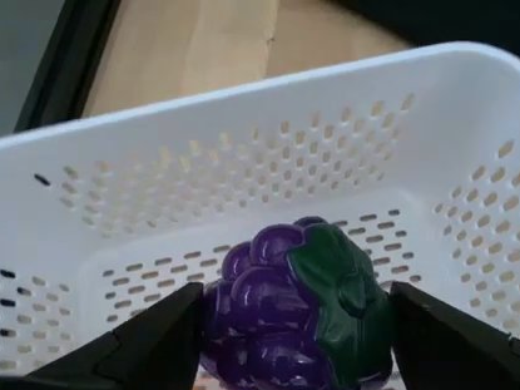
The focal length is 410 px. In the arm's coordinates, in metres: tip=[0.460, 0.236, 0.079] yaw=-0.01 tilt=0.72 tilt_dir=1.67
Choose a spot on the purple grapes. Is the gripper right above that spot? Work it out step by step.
Purple grapes: pixel (288, 319)
Spot straight below the gripper: (299, 300)
Error right in the picture: about -0.002 m
Error up in the picture: about -0.008 m
Picture right, in the arm's axes = (cos(yaw), sin(yaw)) = (cos(-0.01), sin(-0.01)) = (1.000, -0.010)
Picture up, in the arm's axes = (-sin(yaw), cos(yaw)) = (0.010, 1.000)
Move = error right * picture right + error up * picture up = -0.002 * (1.000, -0.010) + (-0.008) * (0.010, 1.000) = (-0.002, -0.008) m
Goal = tip + move = (0.460, 0.236) + (-0.002, -0.008) = (0.458, 0.228) m
Distance to move = sqrt((-0.002)^2 + (-0.008)^2) = 0.008 m
Lined up (within 0.02 m)? 0.008 < 0.02, so yes
